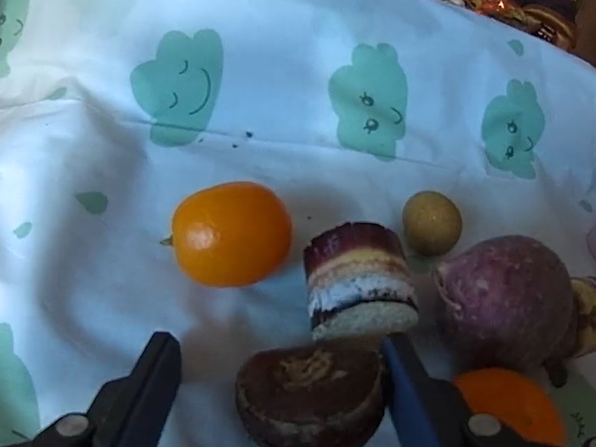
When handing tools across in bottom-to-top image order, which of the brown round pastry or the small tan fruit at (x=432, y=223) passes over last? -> the small tan fruit
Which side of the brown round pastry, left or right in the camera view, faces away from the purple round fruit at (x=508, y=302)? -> left
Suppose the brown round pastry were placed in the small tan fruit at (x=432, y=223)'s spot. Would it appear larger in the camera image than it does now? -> no
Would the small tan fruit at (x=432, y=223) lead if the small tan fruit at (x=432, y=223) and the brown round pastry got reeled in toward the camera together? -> no
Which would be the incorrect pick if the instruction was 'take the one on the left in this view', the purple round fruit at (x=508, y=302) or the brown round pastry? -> the purple round fruit
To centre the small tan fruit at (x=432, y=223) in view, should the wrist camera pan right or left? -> right
